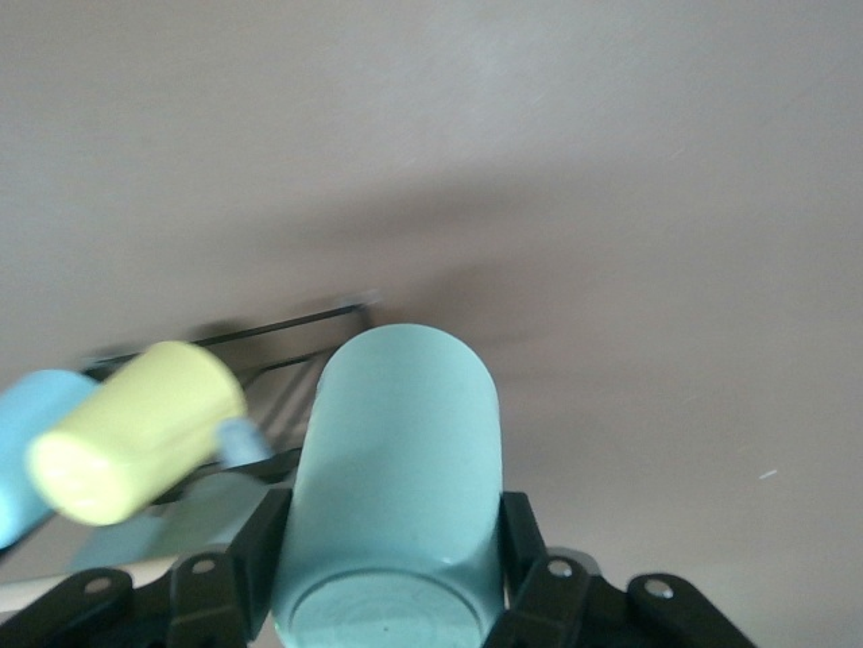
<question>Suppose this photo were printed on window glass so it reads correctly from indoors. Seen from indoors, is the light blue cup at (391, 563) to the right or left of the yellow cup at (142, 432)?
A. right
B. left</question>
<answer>A.</answer>
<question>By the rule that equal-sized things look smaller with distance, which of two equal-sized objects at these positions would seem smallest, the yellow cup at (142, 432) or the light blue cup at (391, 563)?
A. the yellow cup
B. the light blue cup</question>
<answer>A.</answer>
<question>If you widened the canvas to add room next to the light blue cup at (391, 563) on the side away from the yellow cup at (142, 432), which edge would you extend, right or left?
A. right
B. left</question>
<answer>A.</answer>
